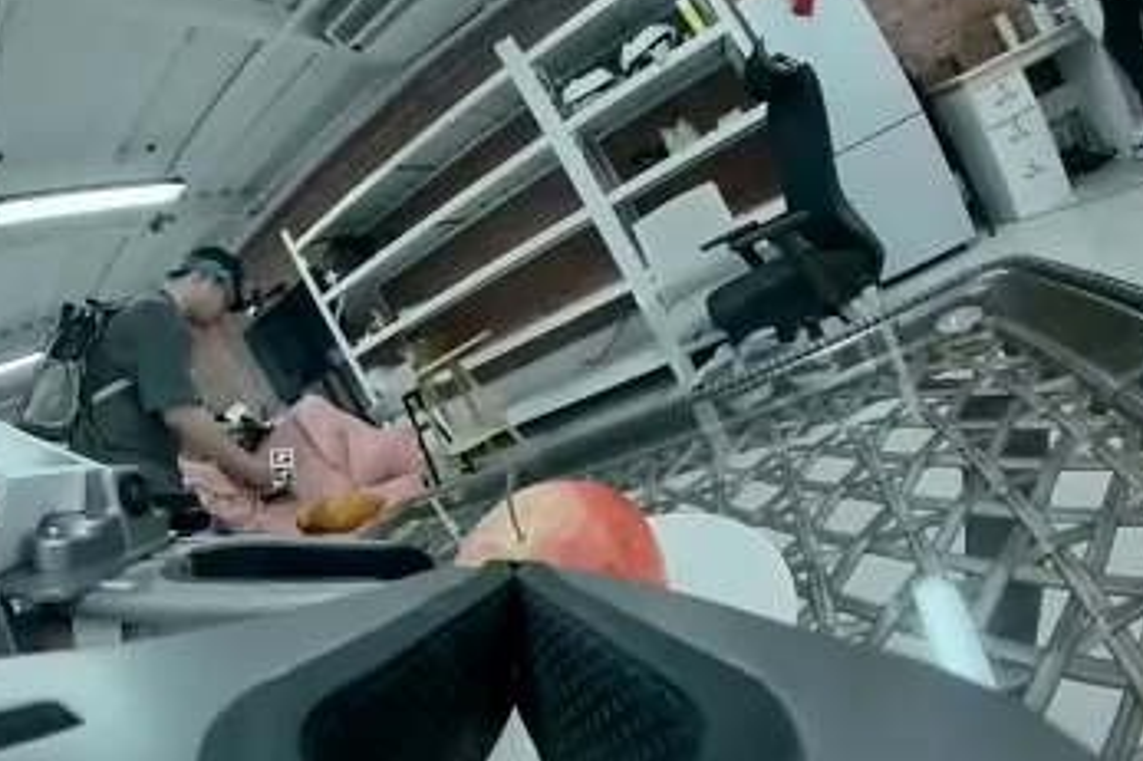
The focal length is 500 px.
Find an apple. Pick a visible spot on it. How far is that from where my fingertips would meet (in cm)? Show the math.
Where the fingertips would meet: at (486, 554), depth ≈ 10.7 cm
Apple: at (568, 525), depth ≈ 16.0 cm
Ahead = object depth − fingertip depth = 16.0 − 10.7 = 5.3 cm
Right of the fingertips ≈ 2.4 cm
Down from the fingertips ≈ 1.6 cm
Distance = √(ahead² + right² + down²) = √(5.3² + 2.4² + 1.6²) = 6.0 cm
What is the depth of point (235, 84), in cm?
250.5
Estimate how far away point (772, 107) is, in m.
1.578
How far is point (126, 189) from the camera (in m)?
2.404
